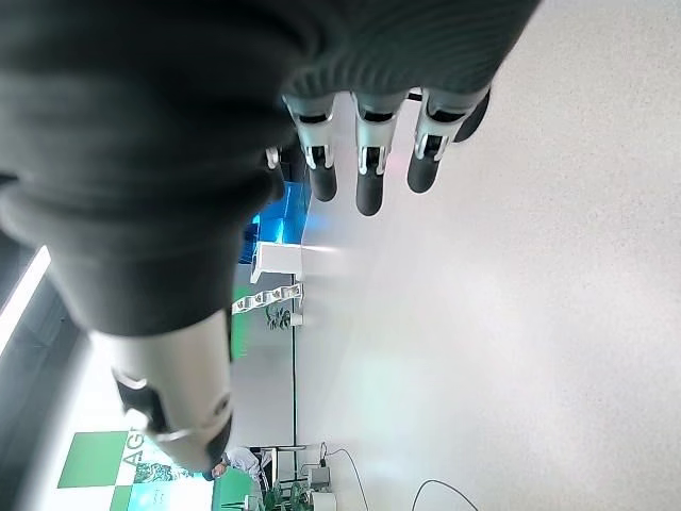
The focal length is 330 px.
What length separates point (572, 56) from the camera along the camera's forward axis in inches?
27.90

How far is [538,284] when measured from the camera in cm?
77.4

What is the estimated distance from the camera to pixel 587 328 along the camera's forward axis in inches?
25.87

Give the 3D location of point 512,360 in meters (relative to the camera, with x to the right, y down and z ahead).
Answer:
(0.466, 0.220, 0.839)

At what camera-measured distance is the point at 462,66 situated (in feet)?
0.247

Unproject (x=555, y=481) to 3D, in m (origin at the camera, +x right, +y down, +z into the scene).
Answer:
(0.485, 0.440, 0.704)

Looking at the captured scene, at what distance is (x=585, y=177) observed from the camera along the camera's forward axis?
0.673 metres

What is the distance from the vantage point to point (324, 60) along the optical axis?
6.8cm

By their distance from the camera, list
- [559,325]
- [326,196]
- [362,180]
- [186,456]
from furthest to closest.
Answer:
[559,325], [326,196], [362,180], [186,456]

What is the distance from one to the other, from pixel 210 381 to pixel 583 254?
2.658 feet

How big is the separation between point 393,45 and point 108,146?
0.184ft

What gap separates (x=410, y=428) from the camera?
135.0 cm

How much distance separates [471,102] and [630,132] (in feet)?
2.417

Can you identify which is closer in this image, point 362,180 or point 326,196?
point 362,180

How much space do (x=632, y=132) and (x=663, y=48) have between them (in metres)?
0.134

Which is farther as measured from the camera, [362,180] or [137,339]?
[362,180]

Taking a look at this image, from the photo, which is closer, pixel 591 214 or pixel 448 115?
pixel 448 115

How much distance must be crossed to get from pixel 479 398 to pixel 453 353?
0.162 m

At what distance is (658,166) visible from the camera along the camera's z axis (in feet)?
1.800

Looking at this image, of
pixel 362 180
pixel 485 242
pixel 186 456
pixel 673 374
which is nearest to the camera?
pixel 186 456

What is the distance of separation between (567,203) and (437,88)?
800mm

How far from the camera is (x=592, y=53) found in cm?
66.5

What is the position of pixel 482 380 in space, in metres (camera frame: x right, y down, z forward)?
(0.440, 0.303, 0.942)
